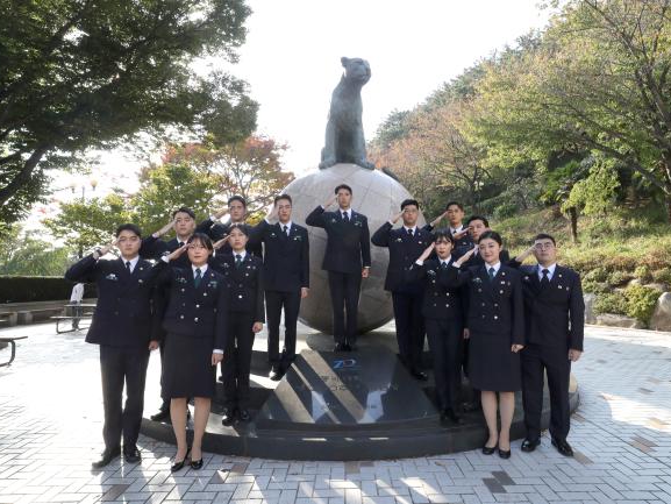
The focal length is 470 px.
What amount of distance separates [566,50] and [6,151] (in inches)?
681

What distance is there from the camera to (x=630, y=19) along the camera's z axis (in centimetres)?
1234

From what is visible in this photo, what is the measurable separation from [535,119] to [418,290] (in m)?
12.1

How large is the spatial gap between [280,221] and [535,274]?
8.92ft

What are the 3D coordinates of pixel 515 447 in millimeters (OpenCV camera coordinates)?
(1681, 1821, 4301)

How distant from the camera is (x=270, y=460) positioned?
4.07 m

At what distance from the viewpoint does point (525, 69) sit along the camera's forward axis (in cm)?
2019

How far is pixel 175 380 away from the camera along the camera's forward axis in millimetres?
3783

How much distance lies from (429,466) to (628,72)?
13828 millimetres

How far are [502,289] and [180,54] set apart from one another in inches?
440

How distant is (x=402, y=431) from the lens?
423 centimetres

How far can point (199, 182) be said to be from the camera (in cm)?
2089

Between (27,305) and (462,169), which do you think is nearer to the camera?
(27,305)

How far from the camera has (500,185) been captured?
31.9 metres

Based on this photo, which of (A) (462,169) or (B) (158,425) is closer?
(B) (158,425)

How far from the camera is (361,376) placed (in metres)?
4.96

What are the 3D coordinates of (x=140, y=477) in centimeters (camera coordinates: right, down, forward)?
(-155, 180, 376)

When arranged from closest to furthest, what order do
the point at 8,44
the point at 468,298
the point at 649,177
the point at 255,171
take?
the point at 468,298 → the point at 8,44 → the point at 649,177 → the point at 255,171

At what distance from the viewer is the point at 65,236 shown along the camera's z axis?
71.9ft

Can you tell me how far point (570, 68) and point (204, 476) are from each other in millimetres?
14734

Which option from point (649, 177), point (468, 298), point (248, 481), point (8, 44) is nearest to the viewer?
point (248, 481)

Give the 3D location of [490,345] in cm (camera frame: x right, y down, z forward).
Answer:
(138, 83, 413)

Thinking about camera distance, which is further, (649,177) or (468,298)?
(649,177)
